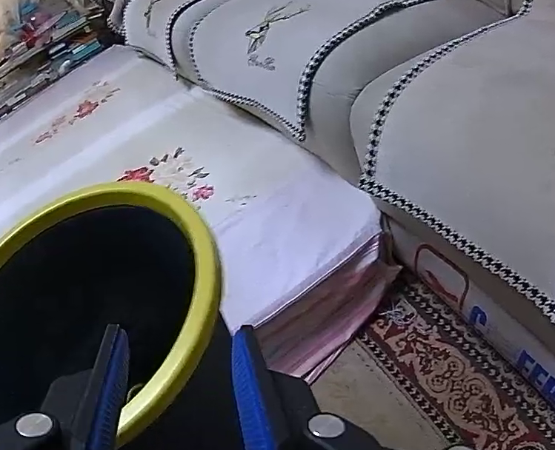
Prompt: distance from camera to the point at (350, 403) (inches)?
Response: The camera is 34.3 in from the point at (350, 403).

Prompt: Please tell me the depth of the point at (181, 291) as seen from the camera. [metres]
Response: Around 0.385 m.

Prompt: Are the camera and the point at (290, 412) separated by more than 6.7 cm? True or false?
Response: True.

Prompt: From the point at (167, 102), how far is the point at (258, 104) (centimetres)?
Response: It's about 59.2 cm.

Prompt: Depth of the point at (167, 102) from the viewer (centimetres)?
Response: Around 157.3 cm.

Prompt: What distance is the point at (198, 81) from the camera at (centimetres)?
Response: I'd estimate 147.4 cm.

